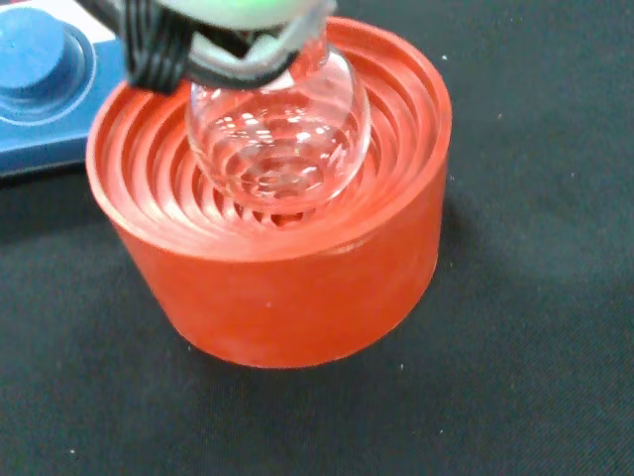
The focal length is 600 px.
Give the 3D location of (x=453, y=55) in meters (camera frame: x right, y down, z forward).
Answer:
(0.055, -0.076, 0.251)

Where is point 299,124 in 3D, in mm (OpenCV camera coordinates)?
(-5, -28, 150)

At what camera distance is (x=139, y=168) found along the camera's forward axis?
6.44 inches

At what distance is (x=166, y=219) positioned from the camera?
15.4cm

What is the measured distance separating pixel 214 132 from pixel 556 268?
0.11 metres

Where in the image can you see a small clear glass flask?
(279,134)

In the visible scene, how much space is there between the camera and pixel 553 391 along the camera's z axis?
0.518 feet

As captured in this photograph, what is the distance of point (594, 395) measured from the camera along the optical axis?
156 millimetres

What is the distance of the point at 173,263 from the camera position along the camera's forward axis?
138 mm

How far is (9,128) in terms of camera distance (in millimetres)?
203

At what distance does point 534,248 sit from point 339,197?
0.07 meters

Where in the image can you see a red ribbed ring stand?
(278, 262)

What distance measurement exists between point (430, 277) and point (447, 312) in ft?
0.04

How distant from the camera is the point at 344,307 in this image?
15.0 cm

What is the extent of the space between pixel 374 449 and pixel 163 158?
3.83 inches

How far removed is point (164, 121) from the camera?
6.85 inches

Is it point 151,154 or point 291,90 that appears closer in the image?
point 291,90

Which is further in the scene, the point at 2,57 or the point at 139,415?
the point at 2,57

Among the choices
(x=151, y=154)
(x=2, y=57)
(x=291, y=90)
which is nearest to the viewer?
(x=291, y=90)
